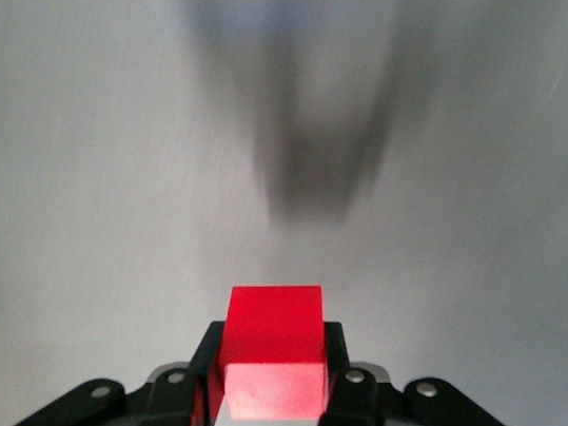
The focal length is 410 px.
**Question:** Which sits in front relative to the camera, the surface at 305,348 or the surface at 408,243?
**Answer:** the surface at 305,348

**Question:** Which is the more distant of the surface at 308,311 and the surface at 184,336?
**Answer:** the surface at 184,336

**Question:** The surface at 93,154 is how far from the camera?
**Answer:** 17.8 cm

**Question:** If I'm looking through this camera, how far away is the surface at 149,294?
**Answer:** 22.6 cm

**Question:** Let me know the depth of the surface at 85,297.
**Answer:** 22.8 cm

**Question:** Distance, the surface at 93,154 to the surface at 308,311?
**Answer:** 11.5 cm

